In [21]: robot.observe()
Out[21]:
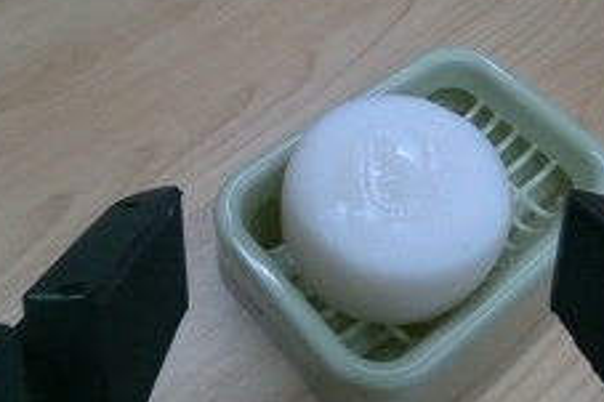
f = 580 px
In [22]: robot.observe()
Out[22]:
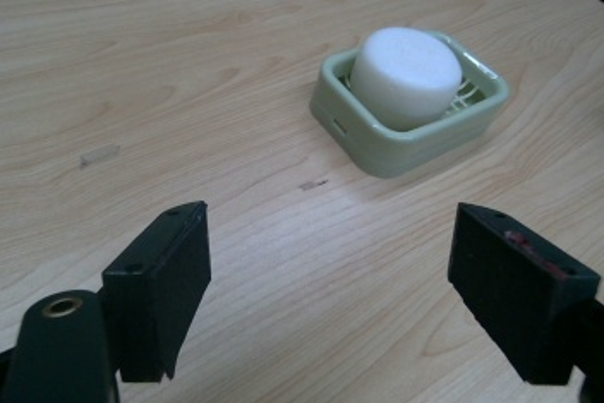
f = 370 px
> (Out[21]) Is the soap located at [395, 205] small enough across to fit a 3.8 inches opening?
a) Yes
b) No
a) Yes
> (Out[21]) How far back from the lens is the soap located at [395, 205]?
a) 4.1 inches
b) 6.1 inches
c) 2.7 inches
b) 6.1 inches
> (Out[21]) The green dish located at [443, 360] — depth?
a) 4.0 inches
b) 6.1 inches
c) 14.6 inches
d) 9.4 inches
b) 6.1 inches
